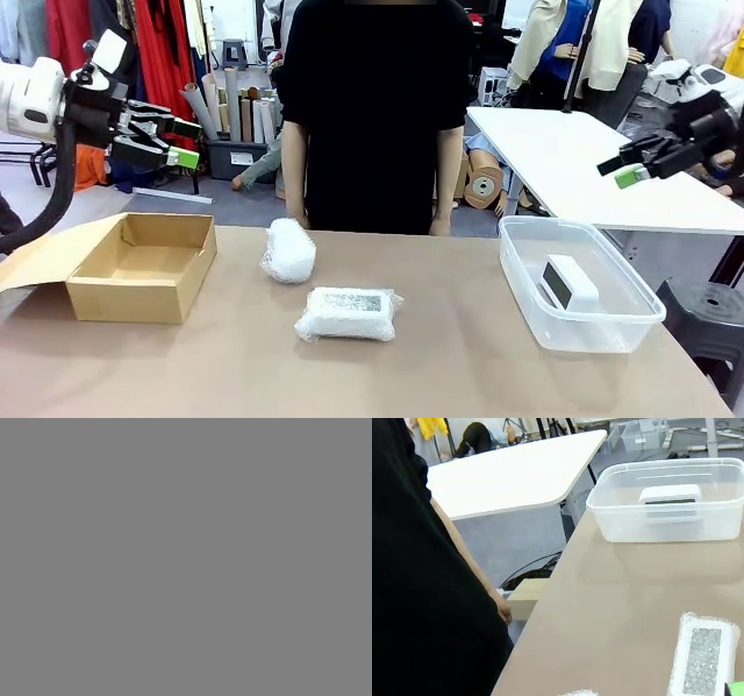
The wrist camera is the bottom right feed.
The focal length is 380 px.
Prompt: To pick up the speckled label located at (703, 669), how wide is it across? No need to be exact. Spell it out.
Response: Four centimetres

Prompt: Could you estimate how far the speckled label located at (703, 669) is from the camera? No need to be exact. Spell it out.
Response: Forty-eight centimetres

